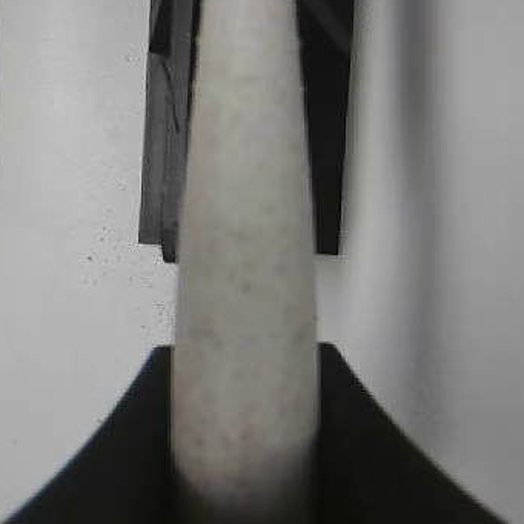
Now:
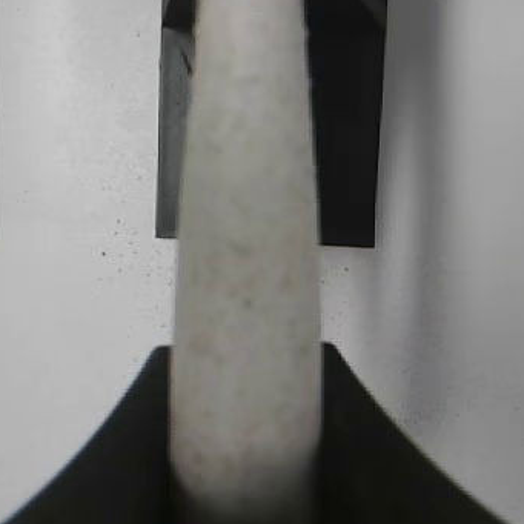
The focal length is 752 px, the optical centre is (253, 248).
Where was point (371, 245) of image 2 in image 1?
[334, 251]
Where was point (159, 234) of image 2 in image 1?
[141, 240]
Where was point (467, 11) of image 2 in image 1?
[425, 43]
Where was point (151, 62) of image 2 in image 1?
[138, 83]
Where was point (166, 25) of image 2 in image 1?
[152, 50]
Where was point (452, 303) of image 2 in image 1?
[411, 308]
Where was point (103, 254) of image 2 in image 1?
[89, 258]
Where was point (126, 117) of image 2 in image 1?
[114, 132]
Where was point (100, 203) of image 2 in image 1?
[88, 211]
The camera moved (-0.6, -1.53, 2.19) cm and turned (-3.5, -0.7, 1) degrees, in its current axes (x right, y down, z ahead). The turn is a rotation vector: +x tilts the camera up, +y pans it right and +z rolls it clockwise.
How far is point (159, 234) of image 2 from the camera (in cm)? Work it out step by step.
In image 1: (141, 240)
Lens distortion: small
Corrected for the turn = (141, 240) rotated by (3.5, 0.7, -1) degrees = (150, 196)
Disparity in y = 196 - 234 = -38 px
Pixels from centre = 196 - 248 = -52 px
Depth = (focal length * move down - pixels from centre * move ahead) / disparity = (752 * (-1.53) - (-52) * 2.19) / (-38) = (-1150.56 - (-113.88)) / (-38) = -1036.68 / (-38) = 27.3 cm
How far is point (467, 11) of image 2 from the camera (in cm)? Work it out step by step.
In image 1: (425, 43)
Lens distortion: small
Corrected for the turn = (425, 43) rotated by (3.5, 0.7, -1) degrees = (434, -11)
Disparity in x = 434 - 467 = -33 px
Pixels from centre = 434 - 253 = 181 px
Depth = (focal length * move right - pixels from centre * move ahead) / disparity = (752 * (-0.6) - 181 * 2.19) / (-33) = (-451.2 - 396.39) / (-33) = -847.59 / (-33) = 25.7 cm
